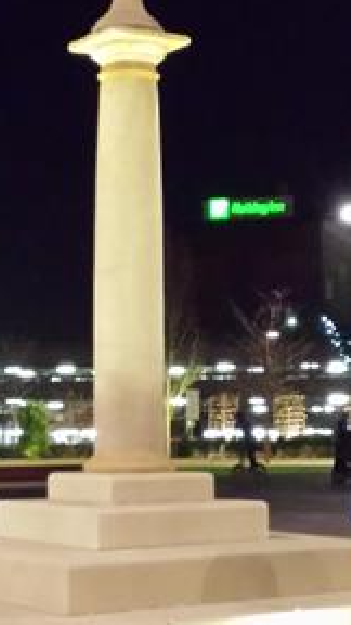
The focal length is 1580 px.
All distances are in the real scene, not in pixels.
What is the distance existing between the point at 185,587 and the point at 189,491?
4.00ft

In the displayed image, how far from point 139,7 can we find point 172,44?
0.42 m

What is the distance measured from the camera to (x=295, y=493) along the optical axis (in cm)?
3153

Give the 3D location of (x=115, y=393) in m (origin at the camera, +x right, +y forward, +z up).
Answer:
(-0.44, 11.75, -0.60)

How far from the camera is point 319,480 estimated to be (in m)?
37.0

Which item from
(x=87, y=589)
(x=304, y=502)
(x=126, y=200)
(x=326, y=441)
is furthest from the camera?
(x=326, y=441)

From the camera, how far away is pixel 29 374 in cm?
6581

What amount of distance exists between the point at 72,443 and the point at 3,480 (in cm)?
1435

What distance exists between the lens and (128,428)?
11749mm

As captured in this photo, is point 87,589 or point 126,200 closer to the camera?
point 87,589

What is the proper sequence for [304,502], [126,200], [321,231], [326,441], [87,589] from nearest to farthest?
[87,589] → [126,200] → [304,502] → [326,441] → [321,231]

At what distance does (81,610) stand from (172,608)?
25.7 inches

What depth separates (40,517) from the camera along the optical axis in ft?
38.2

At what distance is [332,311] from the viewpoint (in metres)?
31.4

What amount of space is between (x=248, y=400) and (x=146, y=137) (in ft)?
142

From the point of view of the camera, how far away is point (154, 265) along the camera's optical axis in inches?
468

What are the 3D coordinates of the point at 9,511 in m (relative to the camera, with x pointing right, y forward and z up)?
(-1.25, 12.01, -1.50)

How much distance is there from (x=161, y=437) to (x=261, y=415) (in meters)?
49.8

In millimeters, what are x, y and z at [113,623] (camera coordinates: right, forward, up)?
(-375, 9641, -1892)

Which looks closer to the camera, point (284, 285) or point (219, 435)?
point (219, 435)

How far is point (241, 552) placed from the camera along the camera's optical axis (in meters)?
10.9

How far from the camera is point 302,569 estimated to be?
11.1 metres

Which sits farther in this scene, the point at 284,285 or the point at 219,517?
the point at 284,285
